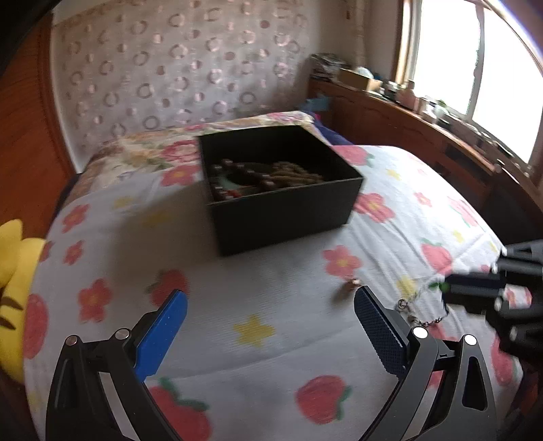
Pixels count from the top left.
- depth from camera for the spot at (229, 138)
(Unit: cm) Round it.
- roughly 22 cm
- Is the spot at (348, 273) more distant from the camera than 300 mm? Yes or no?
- no
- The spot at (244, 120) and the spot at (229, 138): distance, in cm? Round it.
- roughly 111 cm
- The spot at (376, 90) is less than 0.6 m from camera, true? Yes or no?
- no
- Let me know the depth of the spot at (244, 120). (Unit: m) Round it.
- roughly 1.16 m
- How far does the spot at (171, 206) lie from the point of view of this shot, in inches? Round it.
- roughly 8 in
